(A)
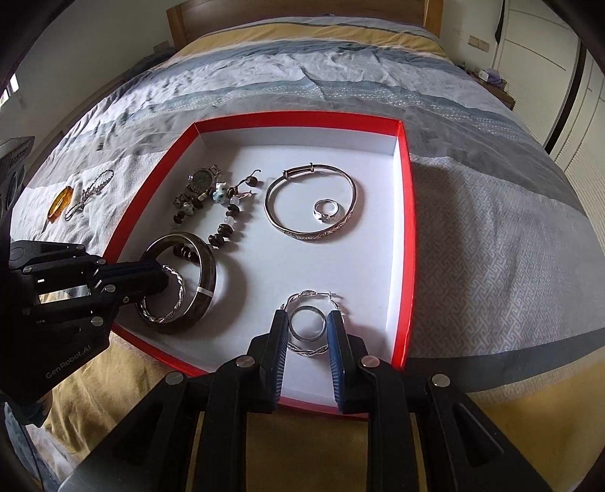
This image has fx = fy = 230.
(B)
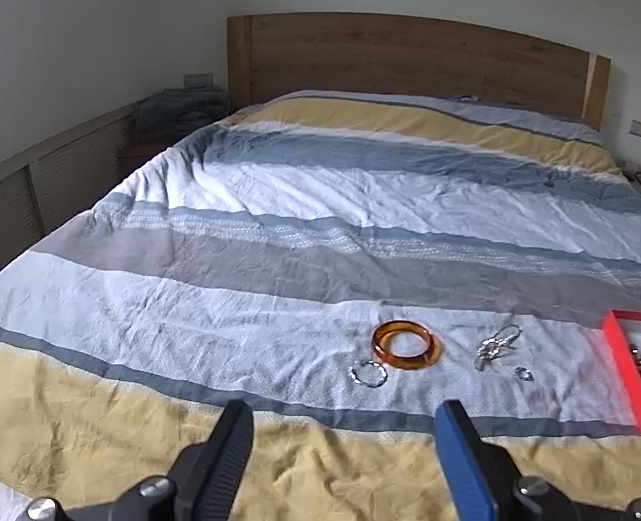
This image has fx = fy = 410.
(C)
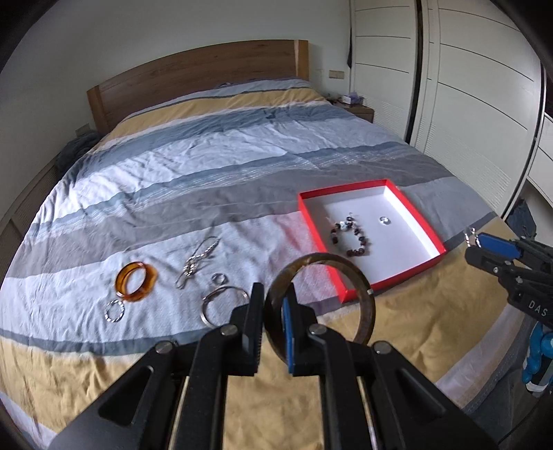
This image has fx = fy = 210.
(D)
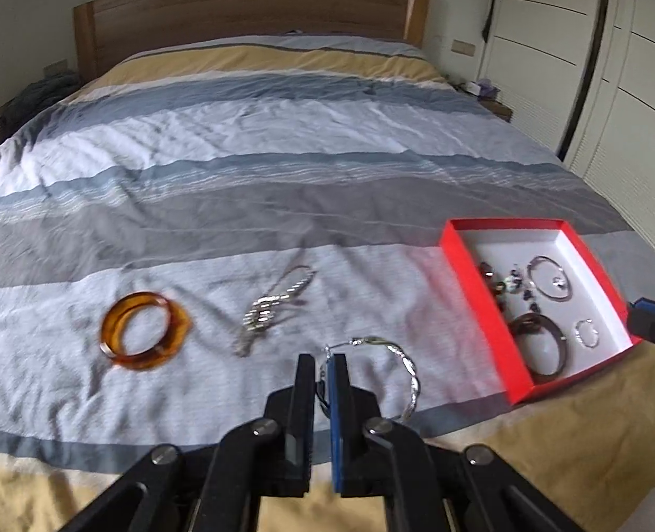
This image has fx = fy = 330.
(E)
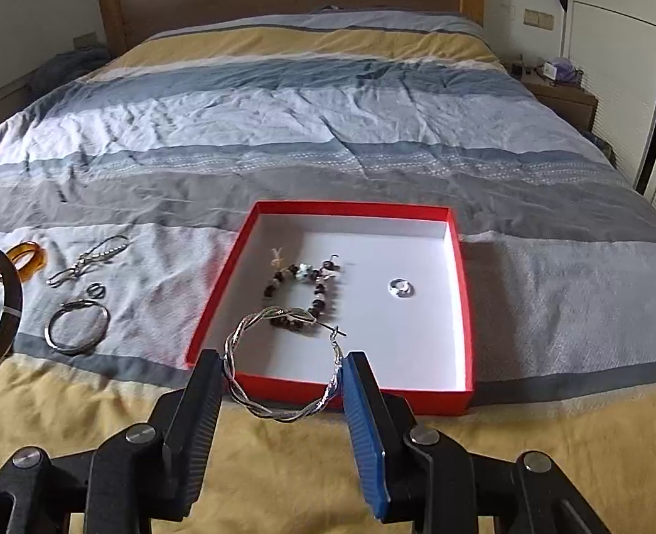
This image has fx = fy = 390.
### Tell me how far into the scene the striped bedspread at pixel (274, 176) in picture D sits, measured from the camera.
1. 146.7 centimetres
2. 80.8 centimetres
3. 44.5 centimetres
3

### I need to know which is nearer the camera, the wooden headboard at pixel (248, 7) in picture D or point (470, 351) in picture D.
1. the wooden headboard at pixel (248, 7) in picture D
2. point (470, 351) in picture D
2

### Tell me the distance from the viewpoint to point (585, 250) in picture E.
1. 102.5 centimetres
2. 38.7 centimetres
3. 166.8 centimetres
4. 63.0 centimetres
2

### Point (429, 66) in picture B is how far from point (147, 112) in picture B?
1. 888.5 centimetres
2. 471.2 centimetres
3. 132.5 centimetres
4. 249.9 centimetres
3

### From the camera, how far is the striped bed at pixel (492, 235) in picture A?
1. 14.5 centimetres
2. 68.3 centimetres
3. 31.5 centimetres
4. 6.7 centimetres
1

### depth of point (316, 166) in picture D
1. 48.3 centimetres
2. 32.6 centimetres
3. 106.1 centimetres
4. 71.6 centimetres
1

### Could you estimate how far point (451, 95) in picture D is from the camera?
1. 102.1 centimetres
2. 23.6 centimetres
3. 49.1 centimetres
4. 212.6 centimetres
1

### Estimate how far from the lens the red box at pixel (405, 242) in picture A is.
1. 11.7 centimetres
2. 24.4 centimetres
1

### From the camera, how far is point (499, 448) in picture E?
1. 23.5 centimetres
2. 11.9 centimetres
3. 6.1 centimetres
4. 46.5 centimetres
1

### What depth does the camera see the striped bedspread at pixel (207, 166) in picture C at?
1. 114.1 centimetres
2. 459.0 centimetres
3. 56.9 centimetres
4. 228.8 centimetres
3

